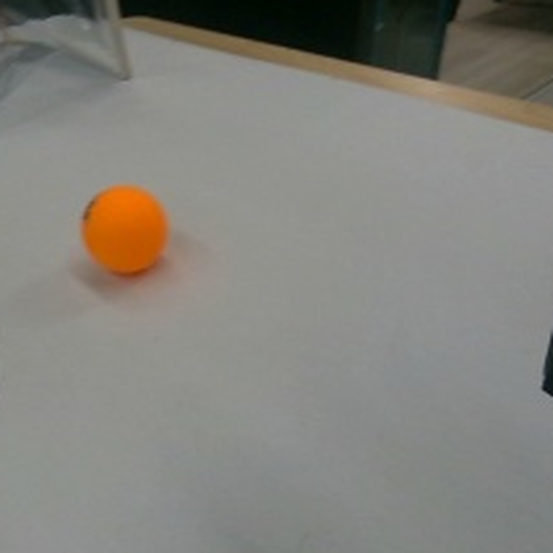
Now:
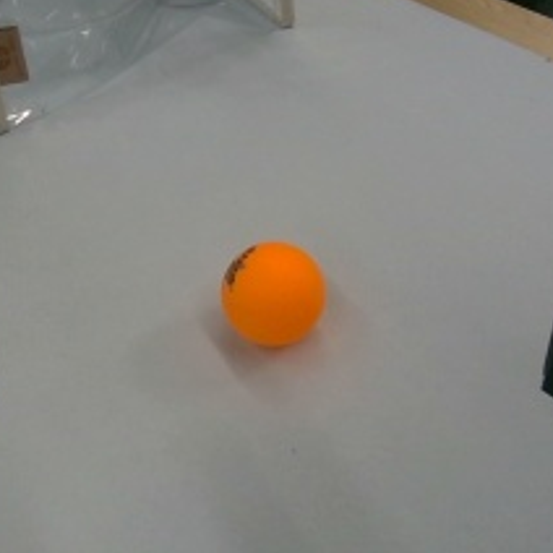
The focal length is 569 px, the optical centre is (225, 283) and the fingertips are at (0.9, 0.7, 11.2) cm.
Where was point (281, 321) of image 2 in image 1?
[134, 248]
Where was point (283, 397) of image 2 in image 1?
[143, 306]
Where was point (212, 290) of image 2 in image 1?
[73, 237]
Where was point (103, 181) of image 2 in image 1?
out of view
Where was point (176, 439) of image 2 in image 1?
[55, 349]
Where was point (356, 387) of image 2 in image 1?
[204, 291]
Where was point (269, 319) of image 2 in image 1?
[123, 246]
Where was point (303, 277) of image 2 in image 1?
[147, 206]
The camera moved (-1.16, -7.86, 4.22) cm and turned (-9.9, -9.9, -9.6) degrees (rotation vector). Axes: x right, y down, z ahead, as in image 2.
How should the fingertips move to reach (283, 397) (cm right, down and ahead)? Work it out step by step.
In image 1: (143, 306)
Lens distortion: small
Without the rotation = (143, 306) rotated by (9.9, 9.9, 9.6) degrees = (247, 202)
Parallax in y = 202 - 397 = -195 px
Pixels from centre = 202 - 283 = -81 px
Depth = (focal length * move down - pixels from centre * move ahead) / parallax = (569 * (-7.86) - (-81) * 4.22) / (-195) = (-4472.34 - (-341.82)) / (-195) = -4130.52 / (-195) = 21.2 cm
Right of the camera = (x - centre x) * depth / focal length = (283 - 225) * 21.2 / 569 = 2.2 cm
Down from the camera = (y - centre y) * depth / focal length = (397 - 283) * 21.2 / 569 = 4.2 cm
Offset = (right, down, depth) - fingertips = (2.2, 4.2, 21.2) - (0.9, 0.7, 11.2) = (1.3, 3.5, 10.0) cm
Would the fingertips close on that exact spot? no
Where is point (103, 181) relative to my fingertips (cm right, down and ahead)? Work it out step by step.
In image 1: out of view, so can't triangulate
Depth by eye ~ 30.5 cm
Right of the camera = (x - centre x) * depth / focal length = (103 - 225) * 30.5 / 569 = -6.5 cm
Down from the camera = (y - centre y) * depth / focal length = (181 - 283) * 30.5 / 569 = -5.5 cm
Offset = (right, down, depth) - fingertips = (-6.5, -5.5, 30.5) - (0.9, 0.7, 11.2) = (-7.4, -6.2, 19.3) cm
Would the fingertips close on that exact spot? no
